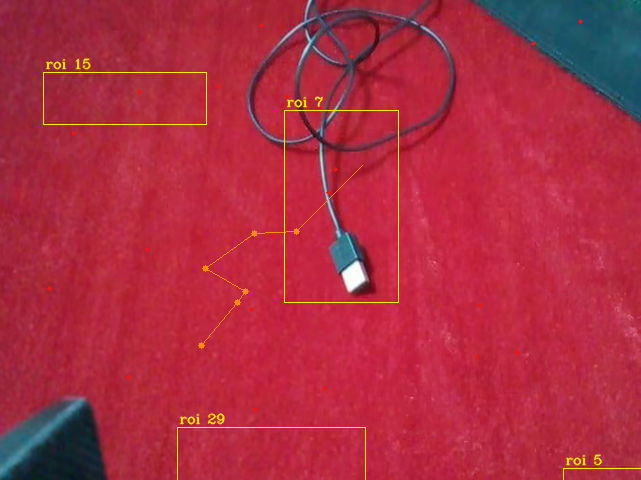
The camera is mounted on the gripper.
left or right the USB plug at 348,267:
Left
